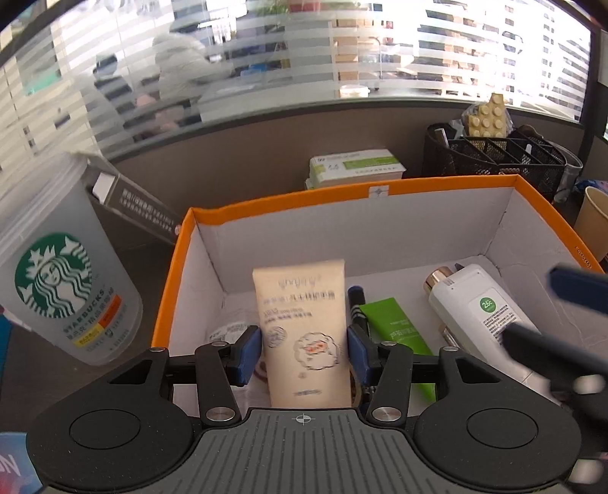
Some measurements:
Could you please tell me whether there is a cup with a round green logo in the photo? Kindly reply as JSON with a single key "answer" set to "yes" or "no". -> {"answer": "yes"}
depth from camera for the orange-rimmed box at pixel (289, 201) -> 19.8 cm
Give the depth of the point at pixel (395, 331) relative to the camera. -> 21.1 cm
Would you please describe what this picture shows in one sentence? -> A dark gripper with two fingers is in front of a cream tube standing in an open box with an orange rim, which also holds a white bottle and a green item, with a Starbucks cup to the left and window blinds behind.
